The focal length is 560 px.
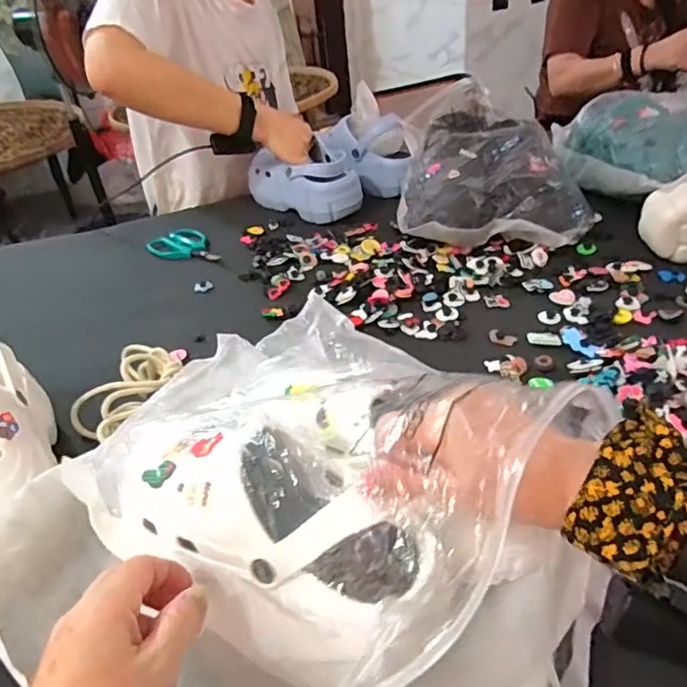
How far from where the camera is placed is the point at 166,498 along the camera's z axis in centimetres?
37.1

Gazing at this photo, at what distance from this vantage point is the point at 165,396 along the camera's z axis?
51.2 centimetres

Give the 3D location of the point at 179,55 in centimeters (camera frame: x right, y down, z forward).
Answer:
(-27.2, -47.7, 92.4)

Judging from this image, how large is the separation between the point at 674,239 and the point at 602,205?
246mm

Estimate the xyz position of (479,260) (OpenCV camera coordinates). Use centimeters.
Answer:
(18.3, -11.2, 75.4)

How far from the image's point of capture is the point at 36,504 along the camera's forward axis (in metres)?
0.409

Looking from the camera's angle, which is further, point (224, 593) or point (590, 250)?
point (590, 250)

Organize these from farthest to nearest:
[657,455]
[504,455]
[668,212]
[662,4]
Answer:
[662,4] > [668,212] > [657,455] > [504,455]

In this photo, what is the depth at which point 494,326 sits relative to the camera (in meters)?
0.644

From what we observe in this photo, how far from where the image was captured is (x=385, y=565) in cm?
27.1

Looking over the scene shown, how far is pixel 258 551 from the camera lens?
0.323m

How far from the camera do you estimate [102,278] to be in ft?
2.638

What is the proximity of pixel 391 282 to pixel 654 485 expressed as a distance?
0.478 m

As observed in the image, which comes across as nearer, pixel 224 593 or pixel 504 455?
pixel 504 455

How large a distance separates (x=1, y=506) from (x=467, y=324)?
48.7cm

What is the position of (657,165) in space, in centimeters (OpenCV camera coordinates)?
(41.4, -23.4, 73.3)

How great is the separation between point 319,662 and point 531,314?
1.597 feet

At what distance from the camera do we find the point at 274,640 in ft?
1.018

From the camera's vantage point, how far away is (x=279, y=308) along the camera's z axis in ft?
2.286

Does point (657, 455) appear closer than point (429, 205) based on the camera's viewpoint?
Yes

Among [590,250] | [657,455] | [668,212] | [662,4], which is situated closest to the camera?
[657,455]

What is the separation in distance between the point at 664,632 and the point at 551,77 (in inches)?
62.62

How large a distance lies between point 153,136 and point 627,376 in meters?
0.899
